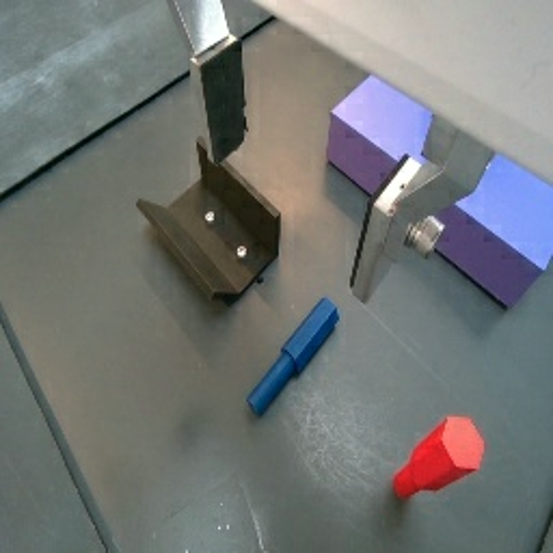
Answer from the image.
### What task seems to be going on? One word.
Manipulation

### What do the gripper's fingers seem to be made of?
They seem to be made mostly of metal.

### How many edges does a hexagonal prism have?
Eighteen edges

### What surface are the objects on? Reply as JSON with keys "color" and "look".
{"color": "dark grey", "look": "flat and scuffed"}

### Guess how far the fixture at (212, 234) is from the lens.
About 35.8 cm.

